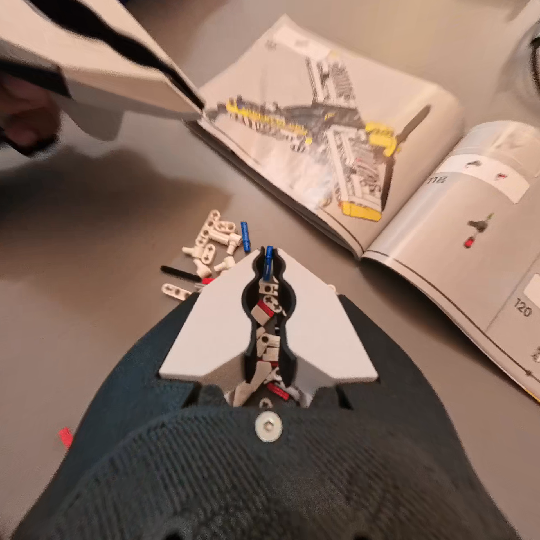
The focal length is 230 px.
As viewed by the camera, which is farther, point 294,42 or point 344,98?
point 294,42

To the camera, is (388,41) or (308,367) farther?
(388,41)

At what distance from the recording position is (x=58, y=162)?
19.9 centimetres

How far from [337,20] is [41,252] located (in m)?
0.327

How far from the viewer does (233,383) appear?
0.232ft

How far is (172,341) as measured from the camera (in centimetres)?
7.4

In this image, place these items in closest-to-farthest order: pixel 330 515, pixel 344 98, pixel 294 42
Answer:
pixel 330 515, pixel 344 98, pixel 294 42

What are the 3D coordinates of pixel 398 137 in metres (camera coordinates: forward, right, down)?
(0.158, 0.089, -0.092)

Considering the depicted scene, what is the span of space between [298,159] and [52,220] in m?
0.208

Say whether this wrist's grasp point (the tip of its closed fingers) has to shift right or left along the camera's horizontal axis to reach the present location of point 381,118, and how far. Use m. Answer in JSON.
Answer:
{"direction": "right", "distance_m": 0.081}

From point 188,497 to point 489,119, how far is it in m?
0.282

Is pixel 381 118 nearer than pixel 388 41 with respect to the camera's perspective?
Yes

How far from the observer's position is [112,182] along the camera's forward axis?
19.2 cm

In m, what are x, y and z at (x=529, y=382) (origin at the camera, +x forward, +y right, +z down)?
(0.140, 0.160, 0.070)

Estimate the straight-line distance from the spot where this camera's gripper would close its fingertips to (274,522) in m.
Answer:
0.128

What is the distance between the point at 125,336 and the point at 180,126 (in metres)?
0.179

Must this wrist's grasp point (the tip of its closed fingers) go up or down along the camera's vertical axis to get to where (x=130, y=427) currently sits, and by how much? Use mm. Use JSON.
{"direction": "down", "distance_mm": 51}

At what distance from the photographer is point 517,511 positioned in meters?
0.131

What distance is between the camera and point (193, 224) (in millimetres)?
181

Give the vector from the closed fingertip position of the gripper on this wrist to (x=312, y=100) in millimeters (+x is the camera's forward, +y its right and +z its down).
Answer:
(24, 34, -118)

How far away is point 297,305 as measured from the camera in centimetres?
8.9

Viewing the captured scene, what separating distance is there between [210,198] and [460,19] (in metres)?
0.268

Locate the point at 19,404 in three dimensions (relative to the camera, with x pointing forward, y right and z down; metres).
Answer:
(0.163, -0.180, 0.097)

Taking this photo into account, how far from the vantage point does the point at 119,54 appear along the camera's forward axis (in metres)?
0.122

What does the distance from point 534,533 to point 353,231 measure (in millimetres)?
200

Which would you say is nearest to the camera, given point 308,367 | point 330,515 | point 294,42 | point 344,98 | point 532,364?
point 330,515

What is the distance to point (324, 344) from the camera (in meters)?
0.073
